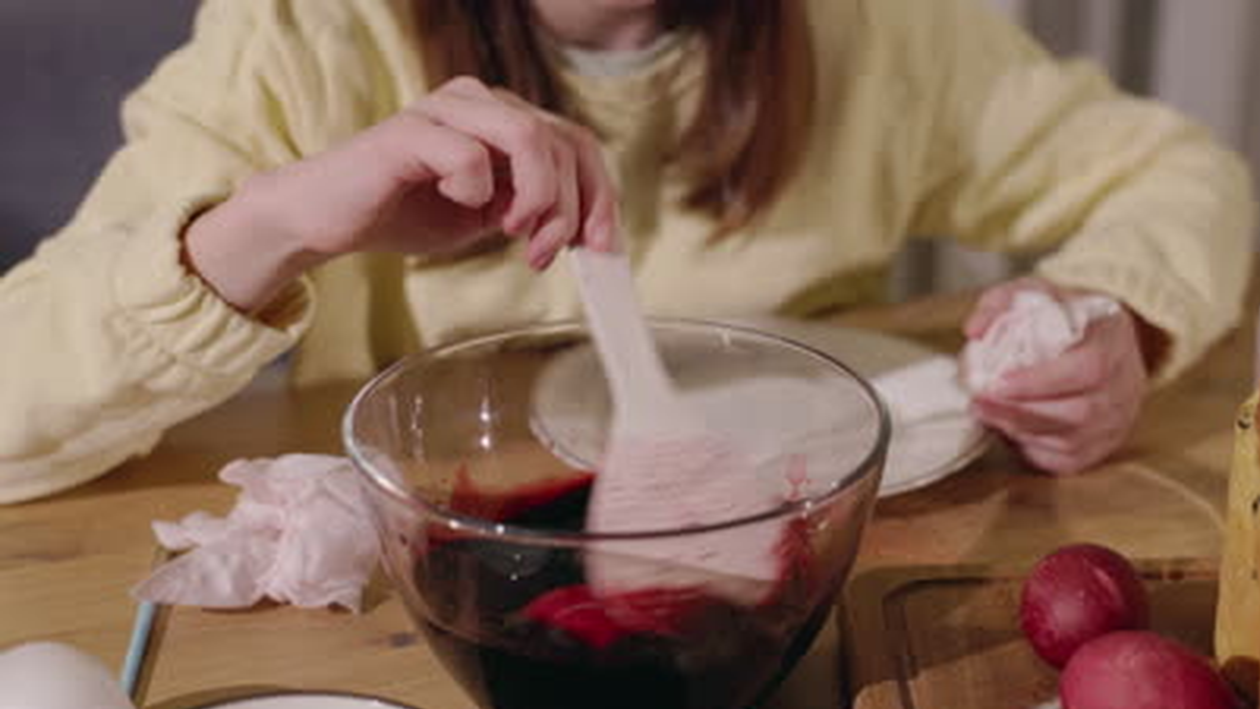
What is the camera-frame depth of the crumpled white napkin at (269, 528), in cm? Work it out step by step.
Edges: (152, 530), (377, 533)
Physical size across the line of sight ≈ 10.7 cm
Apparent size = √((377 - 152)² + (533 - 530)²) = 225 px
Focal length ≈ 1570 px
Distance from the camera = focal length · physical size / apparent size = 1570 · 10.7 / 225 = 74.7 cm
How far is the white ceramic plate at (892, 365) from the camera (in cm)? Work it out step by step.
Edges: (537, 385), (985, 431)
Physical size across the line of sight ≈ 23.4 cm
Apparent size = √((985 - 537)² + (431 - 385)²) = 450 px
Distance from the camera = focal length · physical size / apparent size = 1570 · 23.4 / 450 = 81.6 cm
